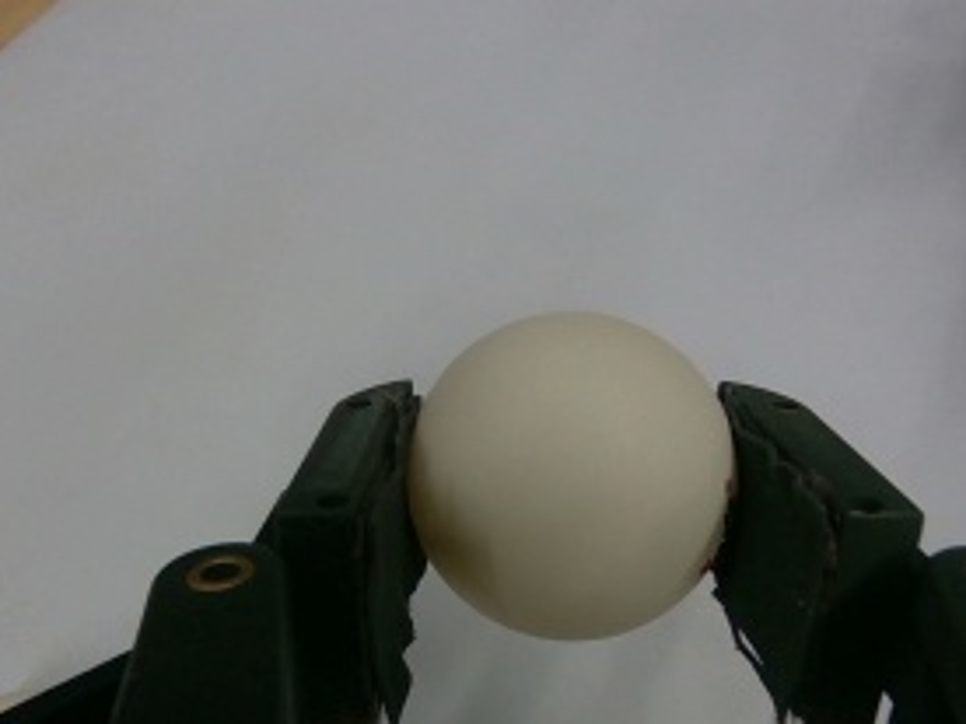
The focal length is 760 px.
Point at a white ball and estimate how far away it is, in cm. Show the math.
Location: (572, 463)
Endpoints: (411, 477), (729, 477)
Size in the image = 729 - 411 = 318 px
Actual size ≈ 3.7 cm
Distance from the camera = focal length * actual size / size in the image = 760 * 3.7 / 318 = 8.8 cm
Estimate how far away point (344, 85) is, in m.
0.273
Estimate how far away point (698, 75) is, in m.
0.266
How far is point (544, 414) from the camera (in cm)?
8.2
